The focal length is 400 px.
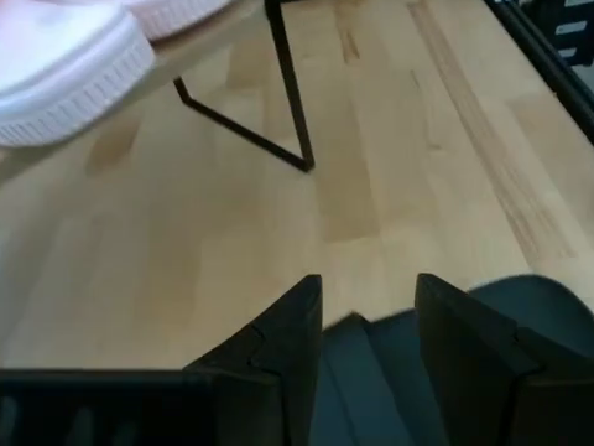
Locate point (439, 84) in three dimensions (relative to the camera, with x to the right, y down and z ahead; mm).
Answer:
(150, -144, 410)

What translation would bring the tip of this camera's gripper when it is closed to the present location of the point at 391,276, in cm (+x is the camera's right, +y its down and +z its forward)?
(5.0, 1.8, 17.1)

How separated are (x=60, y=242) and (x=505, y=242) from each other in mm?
369

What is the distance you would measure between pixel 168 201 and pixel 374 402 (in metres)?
0.269

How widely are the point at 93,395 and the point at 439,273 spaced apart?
10.48 inches

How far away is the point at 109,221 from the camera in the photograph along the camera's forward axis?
37.1 centimetres

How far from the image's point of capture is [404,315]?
23.0cm

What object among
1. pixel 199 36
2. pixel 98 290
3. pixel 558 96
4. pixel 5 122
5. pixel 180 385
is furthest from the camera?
pixel 558 96

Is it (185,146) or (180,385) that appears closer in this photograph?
(180,385)

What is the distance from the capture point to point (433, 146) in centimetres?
35.3

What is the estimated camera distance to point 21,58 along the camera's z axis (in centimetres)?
16.8

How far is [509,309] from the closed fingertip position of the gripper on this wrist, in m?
0.150

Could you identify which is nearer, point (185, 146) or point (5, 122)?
point (5, 122)

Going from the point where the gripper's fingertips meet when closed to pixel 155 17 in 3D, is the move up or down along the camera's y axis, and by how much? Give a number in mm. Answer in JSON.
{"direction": "up", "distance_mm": 119}

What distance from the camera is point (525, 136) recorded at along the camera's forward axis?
342mm

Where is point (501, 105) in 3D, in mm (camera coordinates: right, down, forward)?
(198, -113, 374)

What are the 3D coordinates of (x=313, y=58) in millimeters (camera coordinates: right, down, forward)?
(21, -198, 485)

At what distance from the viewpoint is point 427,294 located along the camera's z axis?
91 mm

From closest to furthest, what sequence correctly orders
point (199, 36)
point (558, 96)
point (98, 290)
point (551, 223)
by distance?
point (199, 36) < point (551, 223) < point (98, 290) < point (558, 96)

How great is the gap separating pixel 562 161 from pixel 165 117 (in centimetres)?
40.0

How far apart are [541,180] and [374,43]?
10.77 inches

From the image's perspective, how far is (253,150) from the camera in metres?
0.396

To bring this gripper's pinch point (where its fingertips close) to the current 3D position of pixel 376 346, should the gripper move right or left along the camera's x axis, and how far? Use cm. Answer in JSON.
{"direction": "right", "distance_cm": 2.6}

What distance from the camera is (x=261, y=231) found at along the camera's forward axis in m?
0.329

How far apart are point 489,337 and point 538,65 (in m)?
0.447

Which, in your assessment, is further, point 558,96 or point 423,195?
point 558,96

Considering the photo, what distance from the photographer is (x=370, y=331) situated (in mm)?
219
